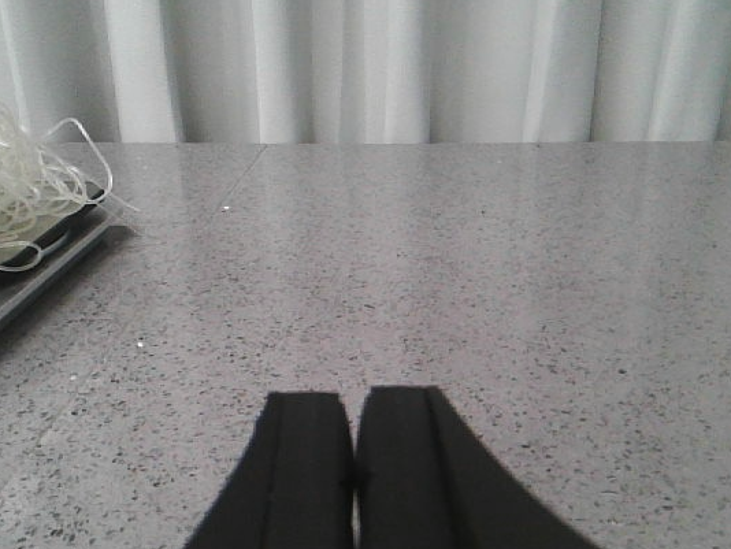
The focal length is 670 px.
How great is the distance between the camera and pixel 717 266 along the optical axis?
414 mm

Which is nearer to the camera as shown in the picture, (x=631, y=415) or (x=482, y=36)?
(x=631, y=415)

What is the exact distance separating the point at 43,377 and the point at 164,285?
0.327 ft

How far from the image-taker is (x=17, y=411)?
11.03 inches

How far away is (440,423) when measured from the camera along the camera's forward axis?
9.6 centimetres

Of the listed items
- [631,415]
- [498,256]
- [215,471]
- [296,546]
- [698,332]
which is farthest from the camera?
[498,256]

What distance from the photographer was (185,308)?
36.3 cm

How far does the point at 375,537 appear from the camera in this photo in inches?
3.02

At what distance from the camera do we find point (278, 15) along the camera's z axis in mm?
652

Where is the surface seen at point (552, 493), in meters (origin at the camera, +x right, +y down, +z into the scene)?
(0.065, 0.076, 0.241)

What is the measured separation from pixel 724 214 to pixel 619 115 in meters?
0.232

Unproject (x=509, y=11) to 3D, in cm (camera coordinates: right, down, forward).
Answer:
(13.9, -25.5, 65.6)

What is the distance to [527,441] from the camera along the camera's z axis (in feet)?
0.873

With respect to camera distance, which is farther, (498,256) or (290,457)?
(498,256)

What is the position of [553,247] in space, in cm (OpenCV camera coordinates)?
(12.2, -1.8, 44.3)

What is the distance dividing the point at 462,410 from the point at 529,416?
0.088 ft

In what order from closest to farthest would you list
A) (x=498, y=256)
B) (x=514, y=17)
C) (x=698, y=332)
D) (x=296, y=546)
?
(x=296, y=546) → (x=698, y=332) → (x=498, y=256) → (x=514, y=17)

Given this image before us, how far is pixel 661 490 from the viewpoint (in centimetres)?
24.3

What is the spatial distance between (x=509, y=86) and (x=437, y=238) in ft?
0.986

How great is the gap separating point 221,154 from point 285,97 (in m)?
0.091

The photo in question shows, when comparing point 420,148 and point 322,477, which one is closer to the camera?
point 322,477

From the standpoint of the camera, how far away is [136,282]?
15.49 inches

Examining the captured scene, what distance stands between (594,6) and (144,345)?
0.540 meters
